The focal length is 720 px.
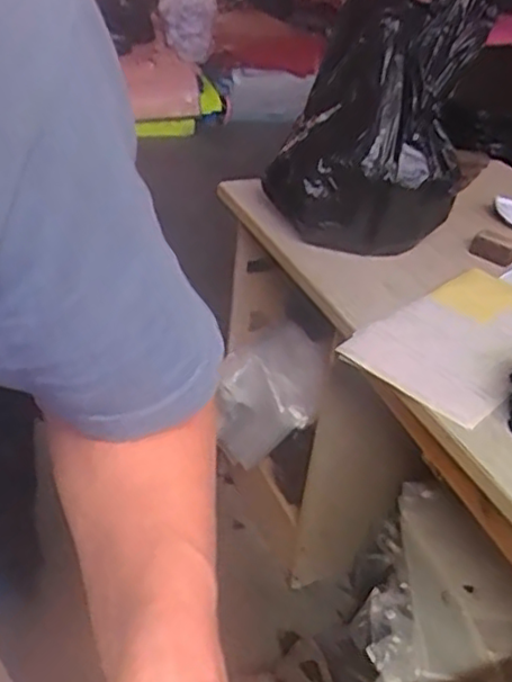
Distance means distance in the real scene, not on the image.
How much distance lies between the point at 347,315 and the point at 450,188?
33.7cm

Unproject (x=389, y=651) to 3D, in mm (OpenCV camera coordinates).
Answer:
(213, 494, 1141)

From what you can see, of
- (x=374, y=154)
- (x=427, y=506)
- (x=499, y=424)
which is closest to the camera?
(x=499, y=424)

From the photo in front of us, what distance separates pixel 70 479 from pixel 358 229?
902 mm

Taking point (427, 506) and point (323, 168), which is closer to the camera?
point (323, 168)

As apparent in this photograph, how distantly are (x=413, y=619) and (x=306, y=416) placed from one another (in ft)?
1.401

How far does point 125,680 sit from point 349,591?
1352 mm

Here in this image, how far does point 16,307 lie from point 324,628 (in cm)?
130.5

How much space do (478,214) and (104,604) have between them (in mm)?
1337

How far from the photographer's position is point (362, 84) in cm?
118.1

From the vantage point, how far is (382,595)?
123.7 cm

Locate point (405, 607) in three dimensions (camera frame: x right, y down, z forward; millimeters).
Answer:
(250, 444, 1197)

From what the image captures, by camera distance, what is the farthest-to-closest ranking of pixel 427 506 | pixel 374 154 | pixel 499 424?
pixel 427 506 → pixel 374 154 → pixel 499 424

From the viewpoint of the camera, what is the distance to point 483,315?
1217 millimetres

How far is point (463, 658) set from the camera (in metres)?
1.114

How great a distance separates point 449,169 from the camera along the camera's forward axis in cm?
112.5

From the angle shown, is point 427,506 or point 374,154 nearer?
point 374,154

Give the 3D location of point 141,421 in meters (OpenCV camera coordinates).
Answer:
(-0.050, 0.035, 0.310)

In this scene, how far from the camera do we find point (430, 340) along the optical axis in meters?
0.996

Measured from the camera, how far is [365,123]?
1143mm

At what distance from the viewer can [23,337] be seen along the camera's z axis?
0.261 metres

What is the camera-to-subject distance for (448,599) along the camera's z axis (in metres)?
1.203

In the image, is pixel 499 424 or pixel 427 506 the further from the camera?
pixel 427 506
